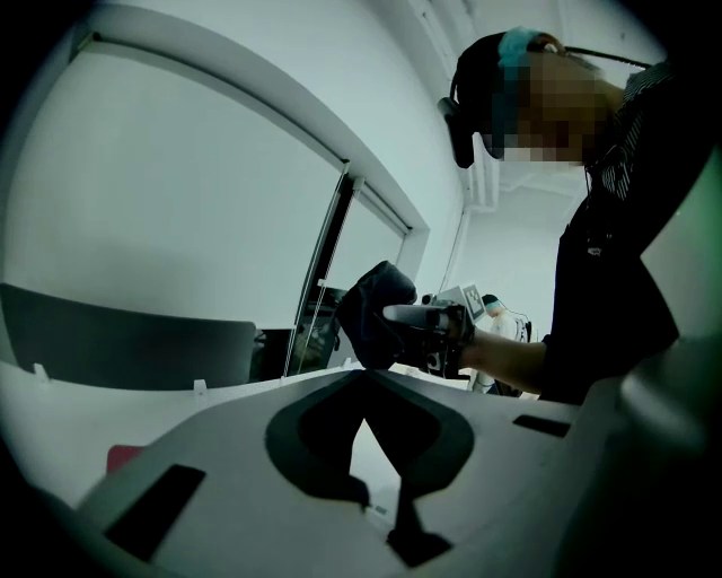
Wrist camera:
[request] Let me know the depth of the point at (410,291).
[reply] 20.2 centimetres
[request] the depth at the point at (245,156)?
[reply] 38.8 centimetres
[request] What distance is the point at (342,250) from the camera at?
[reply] 90.5 centimetres
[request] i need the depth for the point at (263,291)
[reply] 60.5 centimetres
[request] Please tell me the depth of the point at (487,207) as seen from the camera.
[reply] 192.5 centimetres
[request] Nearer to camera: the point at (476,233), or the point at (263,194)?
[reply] the point at (263,194)
